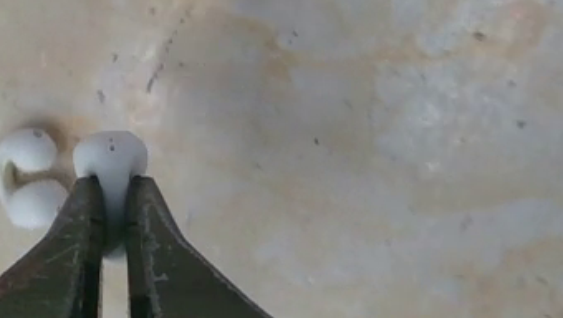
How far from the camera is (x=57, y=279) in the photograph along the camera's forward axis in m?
0.09

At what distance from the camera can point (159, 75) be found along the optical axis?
0.18 metres

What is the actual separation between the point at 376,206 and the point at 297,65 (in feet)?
0.14

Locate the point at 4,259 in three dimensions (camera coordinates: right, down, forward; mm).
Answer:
(-85, 31, 212)

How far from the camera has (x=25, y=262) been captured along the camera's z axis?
0.10 metres

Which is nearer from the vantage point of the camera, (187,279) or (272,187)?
(187,279)

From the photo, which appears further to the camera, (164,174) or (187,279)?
(164,174)

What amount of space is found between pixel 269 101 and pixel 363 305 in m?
0.06

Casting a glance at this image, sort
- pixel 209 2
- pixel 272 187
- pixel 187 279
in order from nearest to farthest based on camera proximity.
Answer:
pixel 187 279
pixel 209 2
pixel 272 187

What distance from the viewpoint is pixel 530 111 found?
0.18 m

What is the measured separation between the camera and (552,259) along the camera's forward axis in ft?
0.65

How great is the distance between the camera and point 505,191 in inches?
7.50

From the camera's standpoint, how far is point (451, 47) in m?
0.18

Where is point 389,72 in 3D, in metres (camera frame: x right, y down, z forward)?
(0.025, -0.021, 0.180)

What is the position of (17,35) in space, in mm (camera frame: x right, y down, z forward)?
(-70, -33, 181)

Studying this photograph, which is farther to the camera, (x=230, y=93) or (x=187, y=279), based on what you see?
(x=230, y=93)

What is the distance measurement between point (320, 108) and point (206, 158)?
1.30 inches

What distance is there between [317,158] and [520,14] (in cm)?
5.8

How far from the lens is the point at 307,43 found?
0.584ft

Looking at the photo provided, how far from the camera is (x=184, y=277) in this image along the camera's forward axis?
0.09 metres

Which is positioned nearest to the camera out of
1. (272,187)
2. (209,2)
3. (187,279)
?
(187,279)

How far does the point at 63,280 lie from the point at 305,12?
0.343ft

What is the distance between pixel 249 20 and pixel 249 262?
69 mm
